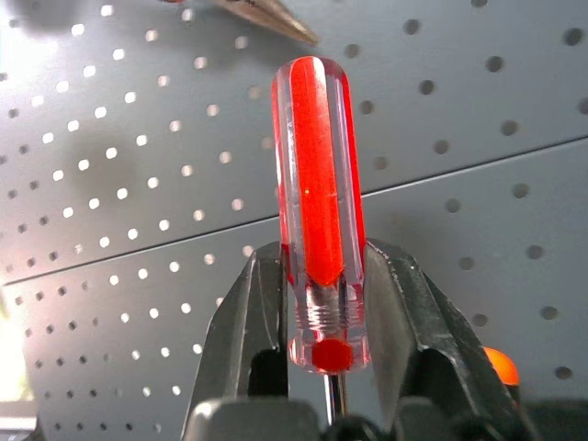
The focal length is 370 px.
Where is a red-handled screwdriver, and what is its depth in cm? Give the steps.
Location: (319, 184)
Opposite edges: (282, 241), (364, 235)
Size in the image = √((364 − 282)² + (241 − 235)²) = 82 px
Physical size ≈ 2.3 cm
Depth = focal length × physical size / size in the image = 370 × 2.3 / 82 = 10.4 cm
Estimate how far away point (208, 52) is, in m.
0.184
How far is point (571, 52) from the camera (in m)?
0.141
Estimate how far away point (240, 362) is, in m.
0.062
